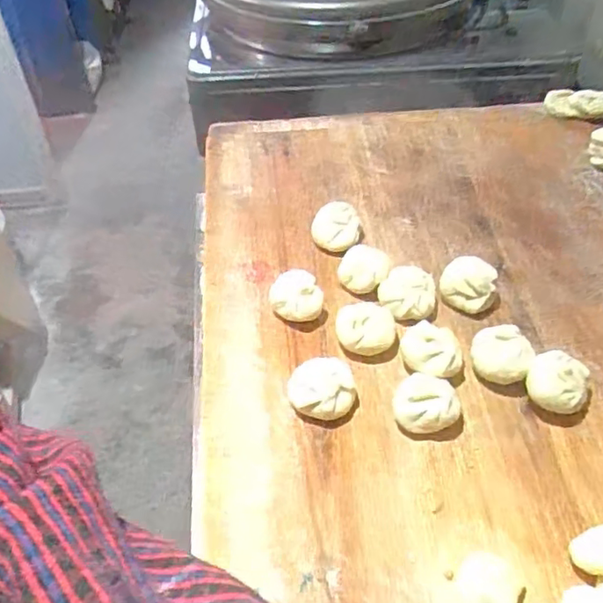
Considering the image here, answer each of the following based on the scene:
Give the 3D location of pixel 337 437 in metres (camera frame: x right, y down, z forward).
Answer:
(0.030, 0.110, 0.496)

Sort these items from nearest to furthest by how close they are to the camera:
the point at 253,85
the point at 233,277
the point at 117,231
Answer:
the point at 233,277, the point at 253,85, the point at 117,231

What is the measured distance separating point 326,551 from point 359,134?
1.718 ft

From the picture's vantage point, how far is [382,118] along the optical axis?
80.9 cm

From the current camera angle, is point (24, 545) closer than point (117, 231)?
Yes

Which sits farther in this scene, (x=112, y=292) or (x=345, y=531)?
(x=112, y=292)

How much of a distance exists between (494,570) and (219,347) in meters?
0.287

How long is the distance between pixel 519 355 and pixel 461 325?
3.46 inches

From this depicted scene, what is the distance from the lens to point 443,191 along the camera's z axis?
704mm

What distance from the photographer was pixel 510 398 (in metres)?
0.514

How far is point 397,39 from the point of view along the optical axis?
117.9 centimetres

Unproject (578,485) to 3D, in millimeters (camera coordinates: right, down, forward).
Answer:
(210, 139, 465)

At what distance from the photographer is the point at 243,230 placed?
2.191 feet

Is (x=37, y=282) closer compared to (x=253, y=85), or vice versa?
(x=253, y=85)

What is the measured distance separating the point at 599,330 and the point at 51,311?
5.166ft

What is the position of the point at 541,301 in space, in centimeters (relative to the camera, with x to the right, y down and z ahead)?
(23.2, -0.1, 59.1)

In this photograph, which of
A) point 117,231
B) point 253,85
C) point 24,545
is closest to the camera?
point 24,545

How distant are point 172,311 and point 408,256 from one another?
4.106ft

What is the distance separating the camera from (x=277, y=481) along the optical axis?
474 millimetres

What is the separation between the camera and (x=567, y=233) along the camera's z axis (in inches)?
25.84

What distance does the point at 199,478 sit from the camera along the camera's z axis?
1.553ft

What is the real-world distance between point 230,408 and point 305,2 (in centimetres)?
91.5

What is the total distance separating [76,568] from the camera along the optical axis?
20.1 centimetres
